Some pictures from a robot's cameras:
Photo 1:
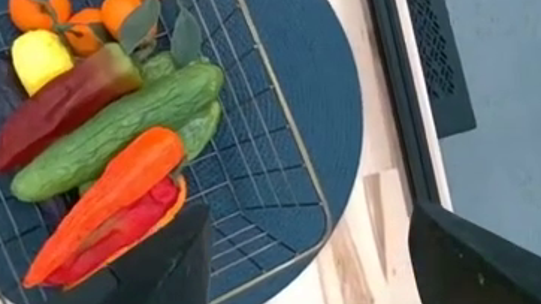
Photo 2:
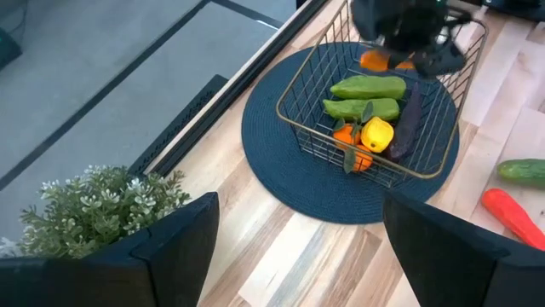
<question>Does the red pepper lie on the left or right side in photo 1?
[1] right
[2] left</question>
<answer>[2] left</answer>
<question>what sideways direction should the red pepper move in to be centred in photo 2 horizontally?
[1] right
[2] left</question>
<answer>[2] left</answer>
